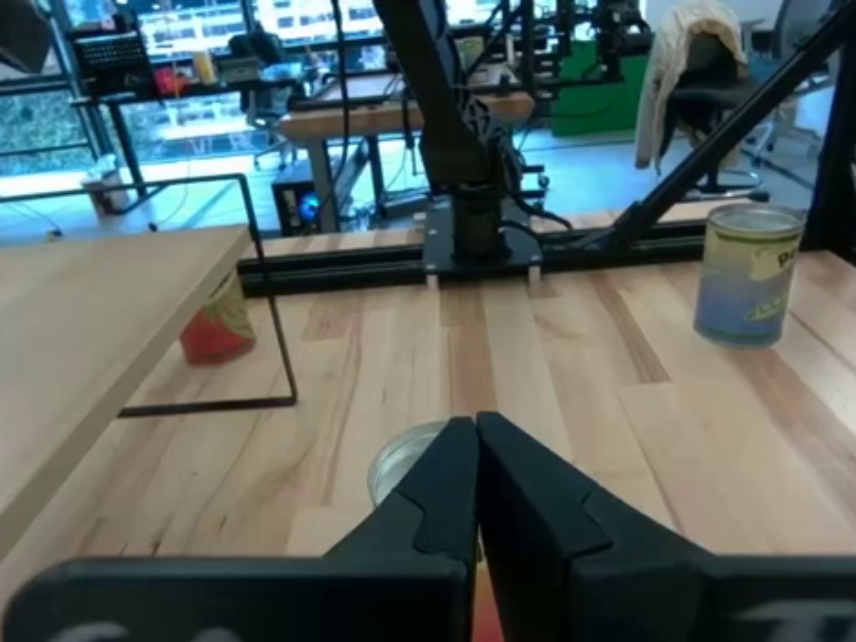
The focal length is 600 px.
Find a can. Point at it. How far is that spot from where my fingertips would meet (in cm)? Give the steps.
Where the fingertips would meet: pixel (471, 439), depth ≈ 11.0 cm
Can: pixel (754, 230), depth ≈ 43.4 cm
Ahead = object depth - fingertip depth = 43.4 - 11.0 = 32.4 cm
Right of the fingertips ≈ 23.9 cm
Down from the fingertips ≈ -9.7 cm
Total distance = sqrt(ahead^2 + right^2 + down^2) = sqrt(32.4^2 + 23.9^2 + (-9.7)^2) = 41.4 cm
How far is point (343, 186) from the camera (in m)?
2.21
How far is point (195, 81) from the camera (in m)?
3.46
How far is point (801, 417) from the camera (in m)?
0.39
